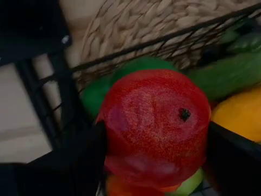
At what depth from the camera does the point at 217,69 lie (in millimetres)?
184

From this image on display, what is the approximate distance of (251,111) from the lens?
17.0 cm

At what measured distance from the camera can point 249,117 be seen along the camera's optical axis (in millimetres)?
170

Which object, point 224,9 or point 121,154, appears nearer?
point 121,154

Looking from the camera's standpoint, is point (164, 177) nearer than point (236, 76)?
Yes

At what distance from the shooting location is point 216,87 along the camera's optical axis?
0.605 feet

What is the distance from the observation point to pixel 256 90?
175 millimetres

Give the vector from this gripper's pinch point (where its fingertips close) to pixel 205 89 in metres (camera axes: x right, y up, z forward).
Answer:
(0.066, 0.029, 0.080)

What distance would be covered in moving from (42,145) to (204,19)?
0.35 metres

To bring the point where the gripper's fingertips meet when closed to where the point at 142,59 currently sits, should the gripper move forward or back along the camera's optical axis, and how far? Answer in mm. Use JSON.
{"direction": "forward", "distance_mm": 74}

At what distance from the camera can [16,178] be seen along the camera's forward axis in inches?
1.46

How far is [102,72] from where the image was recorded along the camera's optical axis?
0.29 metres

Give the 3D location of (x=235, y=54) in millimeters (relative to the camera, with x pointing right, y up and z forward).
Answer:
(112, 46, 181)

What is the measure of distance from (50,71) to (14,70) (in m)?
0.06

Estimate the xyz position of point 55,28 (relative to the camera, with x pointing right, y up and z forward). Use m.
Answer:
(-0.109, 0.102, 0.264)

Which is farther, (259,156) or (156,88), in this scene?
(156,88)

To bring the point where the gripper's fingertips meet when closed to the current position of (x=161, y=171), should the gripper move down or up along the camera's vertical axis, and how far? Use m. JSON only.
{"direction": "down", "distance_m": 0.018}

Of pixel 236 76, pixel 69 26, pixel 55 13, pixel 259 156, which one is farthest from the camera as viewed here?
pixel 69 26

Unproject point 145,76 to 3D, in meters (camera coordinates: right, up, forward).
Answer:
(0.009, 0.012, 0.101)

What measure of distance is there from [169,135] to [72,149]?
46 mm

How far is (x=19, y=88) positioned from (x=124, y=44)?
18.5cm

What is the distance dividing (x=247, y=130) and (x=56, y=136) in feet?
0.94

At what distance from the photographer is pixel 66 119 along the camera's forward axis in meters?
0.27

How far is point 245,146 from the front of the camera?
0.226ft

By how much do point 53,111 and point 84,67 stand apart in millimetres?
167

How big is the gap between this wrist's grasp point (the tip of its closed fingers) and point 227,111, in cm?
11.4

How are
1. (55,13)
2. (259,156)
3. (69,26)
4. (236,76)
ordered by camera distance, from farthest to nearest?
1. (69,26)
2. (55,13)
3. (236,76)
4. (259,156)
